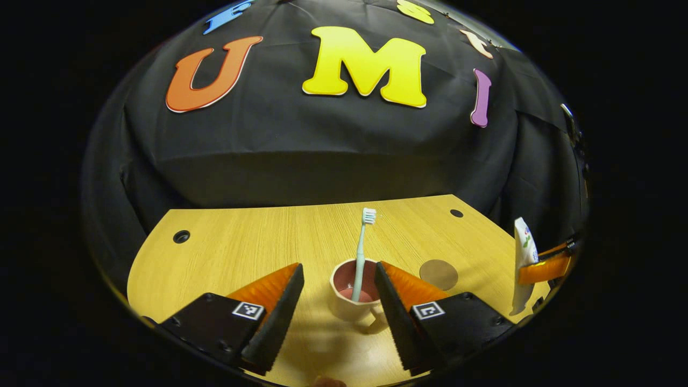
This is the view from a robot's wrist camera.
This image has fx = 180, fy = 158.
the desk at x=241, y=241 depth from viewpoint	33.9 cm.
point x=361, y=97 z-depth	39.7 cm.
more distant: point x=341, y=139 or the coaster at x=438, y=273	Point x=341, y=139.
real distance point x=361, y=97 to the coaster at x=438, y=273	52.2 cm.
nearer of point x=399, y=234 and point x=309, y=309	Point x=309, y=309.
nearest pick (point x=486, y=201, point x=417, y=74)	Point x=417, y=74.
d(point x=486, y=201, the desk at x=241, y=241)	112.2 cm.
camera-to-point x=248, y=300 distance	7.7 cm.
